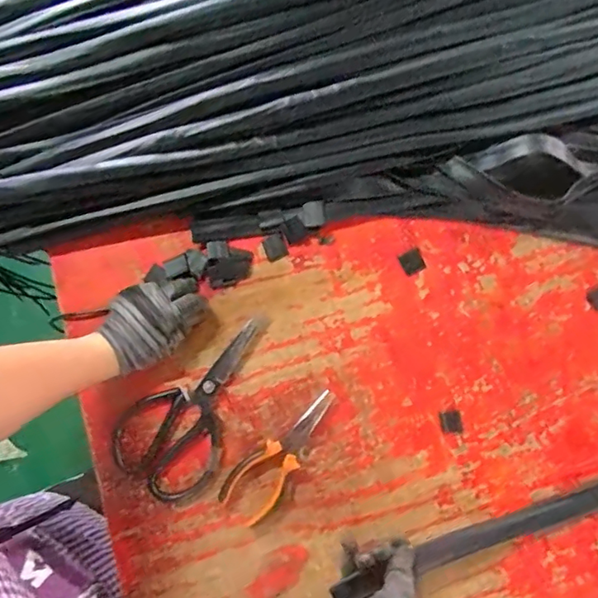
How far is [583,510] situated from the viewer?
583 millimetres

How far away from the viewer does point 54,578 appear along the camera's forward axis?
0.566m

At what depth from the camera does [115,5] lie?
0.630 meters

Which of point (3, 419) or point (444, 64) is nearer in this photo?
point (3, 419)

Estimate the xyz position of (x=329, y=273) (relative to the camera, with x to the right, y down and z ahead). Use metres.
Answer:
(0.035, -0.029, 0.631)

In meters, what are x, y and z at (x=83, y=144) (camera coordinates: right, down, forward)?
(-0.244, -0.175, 0.612)

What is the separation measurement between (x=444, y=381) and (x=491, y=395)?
0.177 ft

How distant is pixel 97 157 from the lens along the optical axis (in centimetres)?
59.7

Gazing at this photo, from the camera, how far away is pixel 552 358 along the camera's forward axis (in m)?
0.608

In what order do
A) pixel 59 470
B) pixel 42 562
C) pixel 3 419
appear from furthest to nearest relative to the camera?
pixel 59 470 → pixel 42 562 → pixel 3 419

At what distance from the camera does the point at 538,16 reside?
0.647m

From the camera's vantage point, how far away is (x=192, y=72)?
61.8cm

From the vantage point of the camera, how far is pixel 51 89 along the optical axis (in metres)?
0.607

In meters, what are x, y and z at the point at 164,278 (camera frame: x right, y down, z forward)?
(-0.157, -0.024, 0.630)

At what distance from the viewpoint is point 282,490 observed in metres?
0.586

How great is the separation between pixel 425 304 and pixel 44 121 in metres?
0.485

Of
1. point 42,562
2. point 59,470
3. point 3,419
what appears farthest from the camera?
point 59,470

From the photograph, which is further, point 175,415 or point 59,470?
point 59,470

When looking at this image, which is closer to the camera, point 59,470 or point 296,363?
point 296,363

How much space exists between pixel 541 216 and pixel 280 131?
1.043ft

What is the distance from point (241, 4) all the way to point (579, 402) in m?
0.595

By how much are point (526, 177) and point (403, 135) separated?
14.9 centimetres

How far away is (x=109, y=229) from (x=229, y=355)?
204 millimetres
